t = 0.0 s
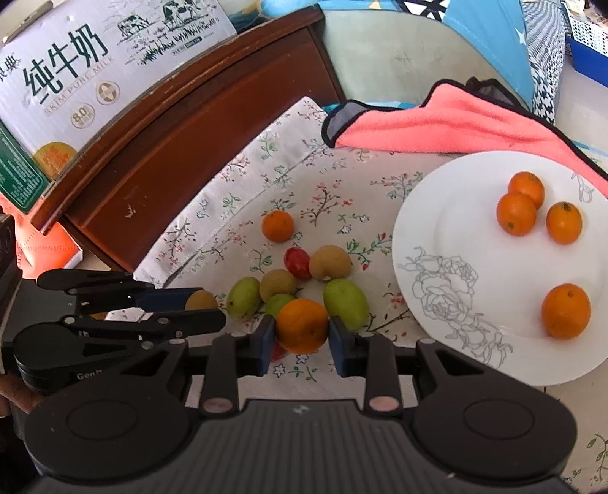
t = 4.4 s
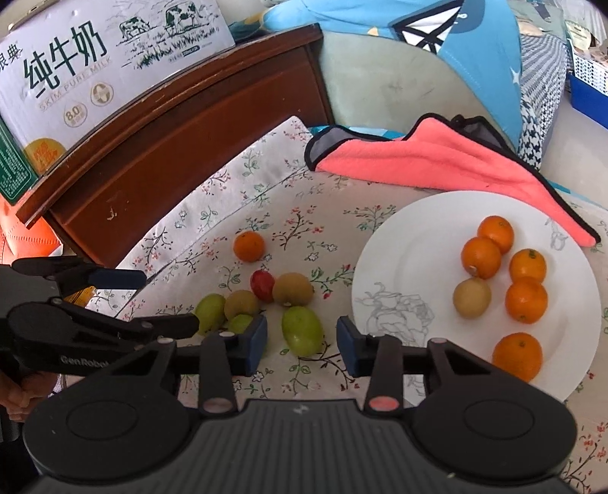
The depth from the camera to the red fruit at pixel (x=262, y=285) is 8.9 in.
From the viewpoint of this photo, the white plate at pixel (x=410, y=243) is 8.6 in away.
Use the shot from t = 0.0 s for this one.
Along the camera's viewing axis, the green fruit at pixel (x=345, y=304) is 6.8 in out.
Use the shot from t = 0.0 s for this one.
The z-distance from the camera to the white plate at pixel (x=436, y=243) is 7.4 in.
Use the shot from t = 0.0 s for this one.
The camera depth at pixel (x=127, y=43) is 8.9 in.
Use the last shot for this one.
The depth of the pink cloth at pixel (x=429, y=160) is 10.2 in.
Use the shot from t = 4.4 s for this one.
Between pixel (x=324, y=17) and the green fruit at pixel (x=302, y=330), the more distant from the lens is pixel (x=324, y=17).
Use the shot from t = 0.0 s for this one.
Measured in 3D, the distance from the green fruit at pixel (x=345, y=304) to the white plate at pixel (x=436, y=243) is 3.2 in.
